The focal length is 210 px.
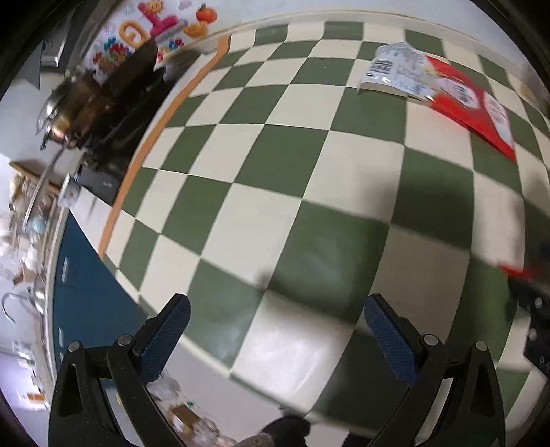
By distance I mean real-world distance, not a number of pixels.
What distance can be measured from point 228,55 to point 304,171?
0.40 meters

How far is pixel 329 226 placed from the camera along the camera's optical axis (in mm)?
156

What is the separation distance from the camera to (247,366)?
14.2 centimetres

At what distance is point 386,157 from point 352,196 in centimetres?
5.1

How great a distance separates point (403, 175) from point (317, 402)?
0.628 ft

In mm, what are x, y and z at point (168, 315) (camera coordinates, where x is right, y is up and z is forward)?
(-51, -39, 83)

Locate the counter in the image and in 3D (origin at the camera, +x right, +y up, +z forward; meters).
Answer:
[292, 165], at (0.014, 0.061, 0.184)

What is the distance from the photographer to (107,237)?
0.27 metres

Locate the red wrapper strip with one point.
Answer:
(516, 271)

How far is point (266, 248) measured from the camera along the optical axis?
16.8 cm

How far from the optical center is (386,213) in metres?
0.14

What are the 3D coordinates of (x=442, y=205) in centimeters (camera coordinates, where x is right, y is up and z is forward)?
(13.1, 2.1, 12.8)

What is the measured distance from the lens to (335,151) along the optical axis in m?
0.17

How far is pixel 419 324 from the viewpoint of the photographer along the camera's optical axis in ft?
0.36

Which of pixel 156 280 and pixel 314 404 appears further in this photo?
pixel 156 280

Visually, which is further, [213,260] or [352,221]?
[213,260]

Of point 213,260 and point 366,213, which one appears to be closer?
point 366,213

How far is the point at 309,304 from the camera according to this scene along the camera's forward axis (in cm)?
14.3

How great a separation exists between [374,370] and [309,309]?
68 mm

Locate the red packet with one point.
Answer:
(477, 110)
